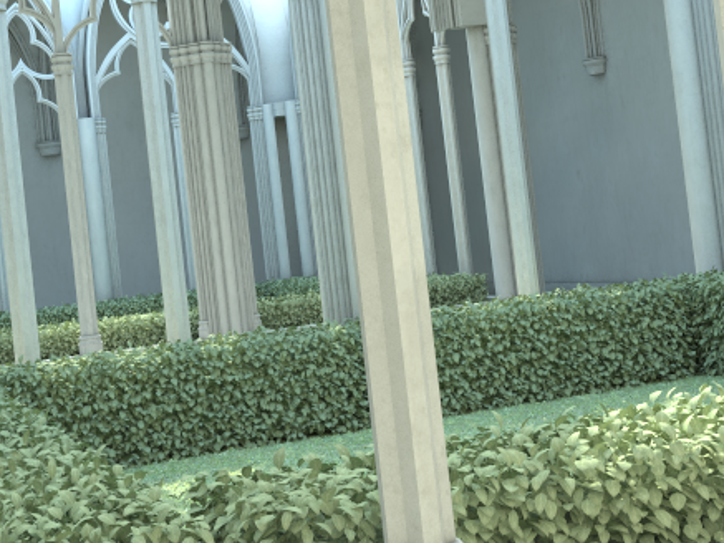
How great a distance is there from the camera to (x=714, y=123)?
14168mm

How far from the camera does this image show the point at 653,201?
2340 cm

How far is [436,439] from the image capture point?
4.17 m

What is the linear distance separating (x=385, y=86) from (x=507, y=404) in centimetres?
863

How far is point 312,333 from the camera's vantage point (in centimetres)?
1222

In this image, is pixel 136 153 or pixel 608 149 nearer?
pixel 608 149

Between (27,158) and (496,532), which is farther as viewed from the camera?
(27,158)

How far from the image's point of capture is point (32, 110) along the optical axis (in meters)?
29.1

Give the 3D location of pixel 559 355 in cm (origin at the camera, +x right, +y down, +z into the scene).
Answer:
(169, 71, 1270)

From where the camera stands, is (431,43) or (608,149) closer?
(608,149)

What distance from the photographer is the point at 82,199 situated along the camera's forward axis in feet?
55.3

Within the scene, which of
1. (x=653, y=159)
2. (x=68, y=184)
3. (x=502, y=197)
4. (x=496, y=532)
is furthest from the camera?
(x=653, y=159)

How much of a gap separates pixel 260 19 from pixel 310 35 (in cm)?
1410

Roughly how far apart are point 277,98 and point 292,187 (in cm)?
166

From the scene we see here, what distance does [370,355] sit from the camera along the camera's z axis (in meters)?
4.13

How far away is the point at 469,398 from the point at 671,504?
7.55m

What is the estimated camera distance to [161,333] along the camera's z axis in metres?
17.6

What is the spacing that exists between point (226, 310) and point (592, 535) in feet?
41.1

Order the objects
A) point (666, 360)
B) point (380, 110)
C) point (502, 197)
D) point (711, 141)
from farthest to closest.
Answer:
point (502, 197) → point (711, 141) → point (666, 360) → point (380, 110)

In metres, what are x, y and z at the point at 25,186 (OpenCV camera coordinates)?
(-6.69, -1.70, 29.07)

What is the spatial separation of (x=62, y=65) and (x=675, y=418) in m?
12.4

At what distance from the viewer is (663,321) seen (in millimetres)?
12901

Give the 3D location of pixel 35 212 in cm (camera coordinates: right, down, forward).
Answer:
(-650, -118, 2912)
